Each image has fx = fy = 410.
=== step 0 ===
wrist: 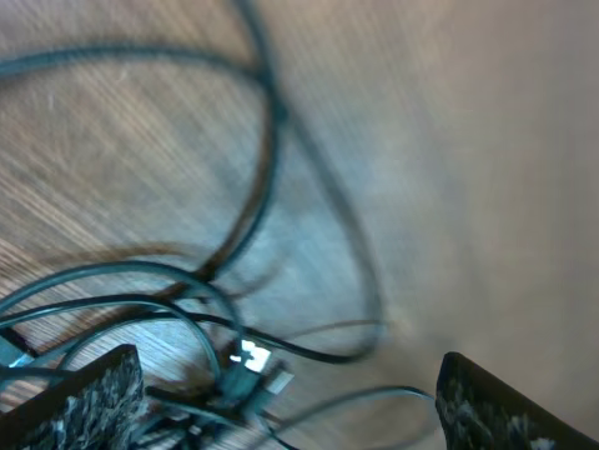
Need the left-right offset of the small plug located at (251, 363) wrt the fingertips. 20 mm left
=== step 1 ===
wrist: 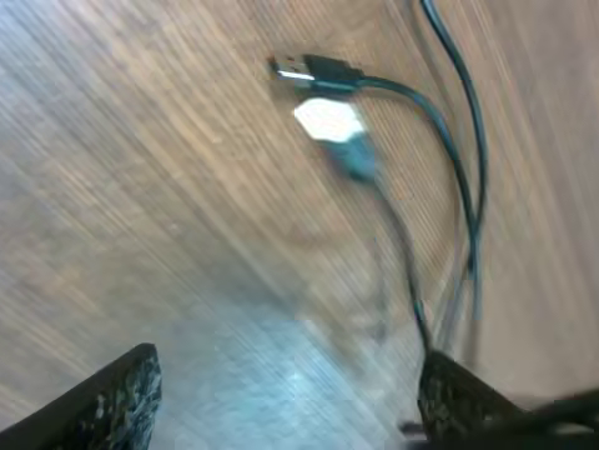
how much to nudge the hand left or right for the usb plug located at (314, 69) 8 mm right
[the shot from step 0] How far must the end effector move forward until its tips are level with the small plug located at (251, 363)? 74 mm
